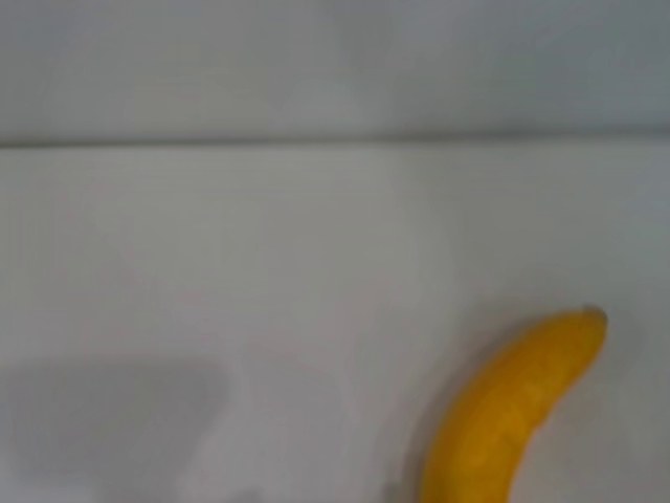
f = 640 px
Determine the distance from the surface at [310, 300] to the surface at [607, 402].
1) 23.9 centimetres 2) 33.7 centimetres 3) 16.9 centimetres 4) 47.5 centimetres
3) 16.9 centimetres
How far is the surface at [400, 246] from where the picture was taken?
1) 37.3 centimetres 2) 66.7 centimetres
1) 37.3 centimetres
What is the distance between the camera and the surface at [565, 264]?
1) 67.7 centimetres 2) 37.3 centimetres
2) 37.3 centimetres
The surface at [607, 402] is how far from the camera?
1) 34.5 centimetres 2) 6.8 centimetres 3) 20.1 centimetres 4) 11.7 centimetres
1) 34.5 centimetres
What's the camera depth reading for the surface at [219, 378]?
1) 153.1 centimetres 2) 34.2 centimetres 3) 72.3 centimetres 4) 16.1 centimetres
2) 34.2 centimetres
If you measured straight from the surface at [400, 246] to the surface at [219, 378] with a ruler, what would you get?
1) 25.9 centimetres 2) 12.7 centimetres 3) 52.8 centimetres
2) 12.7 centimetres
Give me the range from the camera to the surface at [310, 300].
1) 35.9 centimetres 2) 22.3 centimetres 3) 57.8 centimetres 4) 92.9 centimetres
1) 35.9 centimetres
